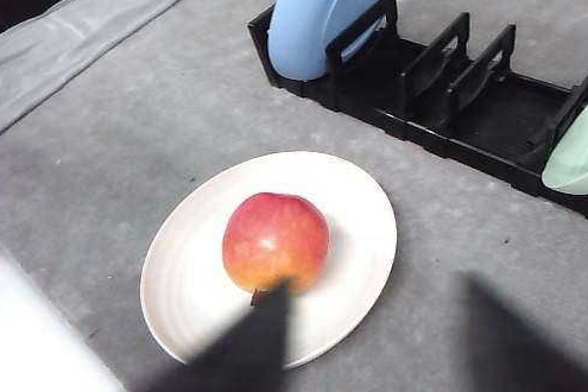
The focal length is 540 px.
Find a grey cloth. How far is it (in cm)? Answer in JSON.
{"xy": [93, 11], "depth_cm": 77.7}
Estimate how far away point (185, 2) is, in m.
0.761
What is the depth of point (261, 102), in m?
0.585
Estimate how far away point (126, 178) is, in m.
0.539
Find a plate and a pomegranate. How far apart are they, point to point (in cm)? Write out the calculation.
Plate: at (354, 223), depth ≈ 44.8 cm
Pomegranate: at (276, 241), depth ≈ 37.1 cm
Gap across the image ≈ 5.1 cm
Depth gap = 44.8 − 37.1 = 7.7 cm
Distance = √(gap across the image² + depth gap²) = √(5.1² + 7.7²) = 9.2 cm
